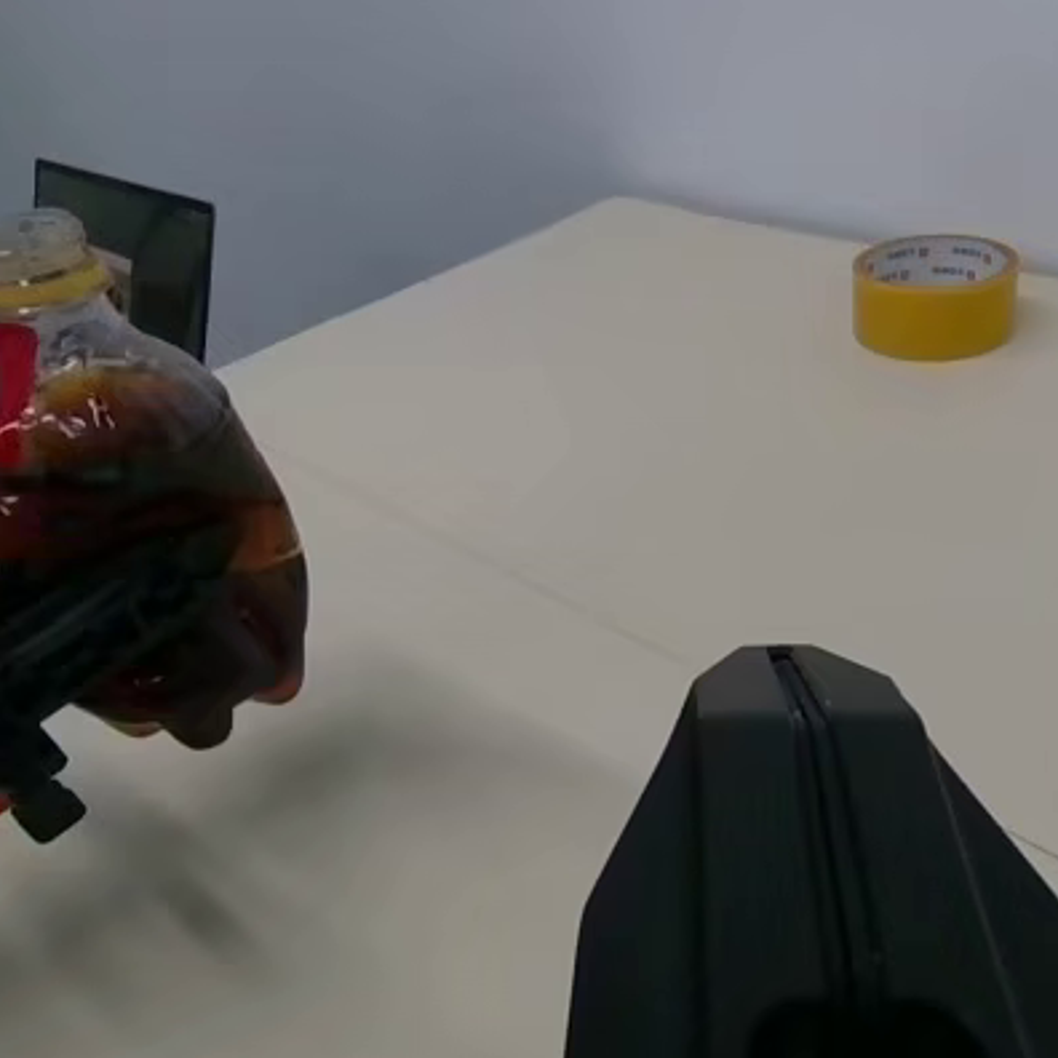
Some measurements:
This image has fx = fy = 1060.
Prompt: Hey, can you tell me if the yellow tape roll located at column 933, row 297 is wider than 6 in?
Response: no

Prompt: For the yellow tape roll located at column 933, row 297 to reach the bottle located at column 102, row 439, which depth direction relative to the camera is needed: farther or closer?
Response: closer

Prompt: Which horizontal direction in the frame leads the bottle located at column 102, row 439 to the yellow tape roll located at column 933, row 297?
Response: right

